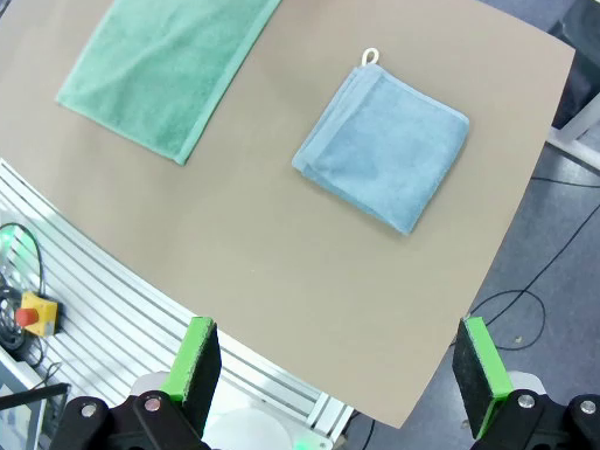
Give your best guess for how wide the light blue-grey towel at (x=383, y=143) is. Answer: 17.9 cm
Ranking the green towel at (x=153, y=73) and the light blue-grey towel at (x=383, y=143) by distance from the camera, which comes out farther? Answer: the green towel
